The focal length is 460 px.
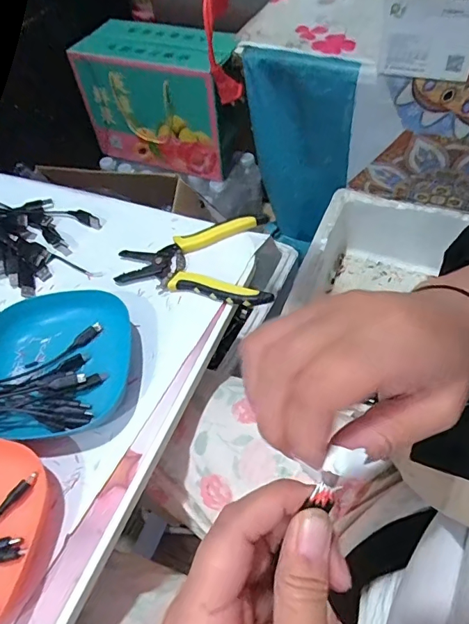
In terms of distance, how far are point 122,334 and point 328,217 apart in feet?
1.70

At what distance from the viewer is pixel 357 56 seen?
662mm

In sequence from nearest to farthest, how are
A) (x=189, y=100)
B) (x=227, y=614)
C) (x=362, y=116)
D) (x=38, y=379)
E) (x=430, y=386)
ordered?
(x=227, y=614)
(x=430, y=386)
(x=38, y=379)
(x=362, y=116)
(x=189, y=100)

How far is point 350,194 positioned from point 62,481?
2.250ft

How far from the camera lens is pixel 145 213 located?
53.1 cm

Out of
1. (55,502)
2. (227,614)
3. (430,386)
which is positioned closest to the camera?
(227,614)

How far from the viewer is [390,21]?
59.2 centimetres

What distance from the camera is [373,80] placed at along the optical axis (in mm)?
634

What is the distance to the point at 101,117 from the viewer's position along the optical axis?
3.291 feet

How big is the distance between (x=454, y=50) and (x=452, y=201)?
0.27 m

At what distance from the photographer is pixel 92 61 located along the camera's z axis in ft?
2.91

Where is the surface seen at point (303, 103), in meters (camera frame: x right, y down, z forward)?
(0.109, -0.331, 0.721)

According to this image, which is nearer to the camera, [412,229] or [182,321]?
[182,321]

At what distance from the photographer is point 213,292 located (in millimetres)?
441

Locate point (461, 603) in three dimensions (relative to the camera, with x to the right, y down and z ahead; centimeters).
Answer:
(11.2, 14.4, 22.5)

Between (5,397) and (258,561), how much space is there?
0.27m

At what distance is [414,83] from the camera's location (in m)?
0.62

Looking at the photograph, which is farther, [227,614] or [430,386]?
[430,386]

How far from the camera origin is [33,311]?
423 millimetres

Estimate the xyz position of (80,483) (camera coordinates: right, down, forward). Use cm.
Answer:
(-11.8, 13.2, 34.9)

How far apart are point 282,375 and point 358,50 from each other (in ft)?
2.16

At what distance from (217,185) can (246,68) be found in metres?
0.31

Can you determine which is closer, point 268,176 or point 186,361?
point 186,361
